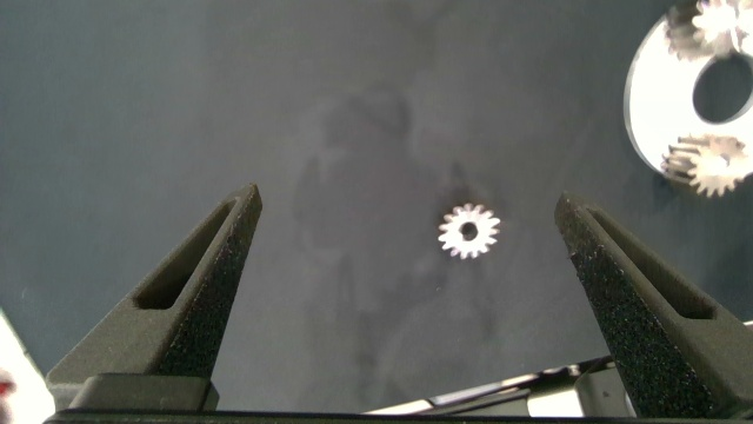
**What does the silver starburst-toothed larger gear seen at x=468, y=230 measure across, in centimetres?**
About 4.2 cm.

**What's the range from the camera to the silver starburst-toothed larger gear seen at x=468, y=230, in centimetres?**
Somewhere near 28.7 cm.

